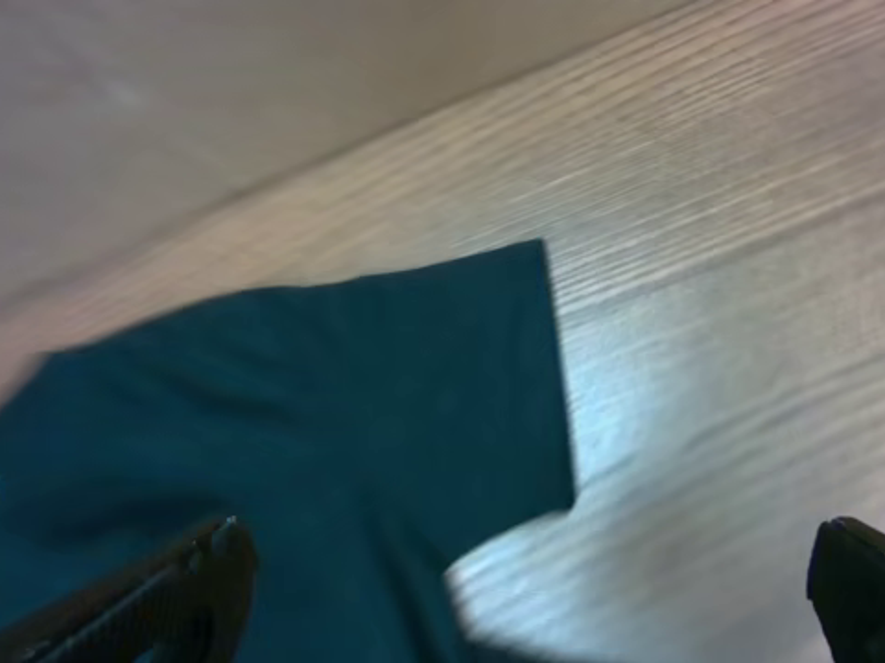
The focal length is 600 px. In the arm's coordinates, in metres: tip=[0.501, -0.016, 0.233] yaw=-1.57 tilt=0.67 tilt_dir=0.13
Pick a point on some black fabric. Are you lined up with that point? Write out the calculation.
Black fabric: pixel (338, 413)
Going straight down, the gripper lands at: (579, 494)
Gap right in the image ≈ -0.144 m
Gap up in the image ≈ 0.046 m
Image right, in the arm's axes = (cos(yaw), sin(yaw)) = (cos(-1.57), sin(-1.57)) = (0.001, -1.000)
Image up, in the arm's axes = (-sin(yaw), cos(yaw)) = (1.000, 0.001)
Move = gap right × image right + gap up × image up = -0.144 × (0.001, -1.000) + 0.046 × (1.000, 0.001) = (0.046, 0.144) m
Goal = tip + move = (0.501, -0.016) + (0.046, 0.144) = (0.547, 0.128) m
Length of the move = √(0.046² + 0.144²) = 0.151 m
Lined up (within 0.02 m)? 0.151 ≥ 0.02, so no
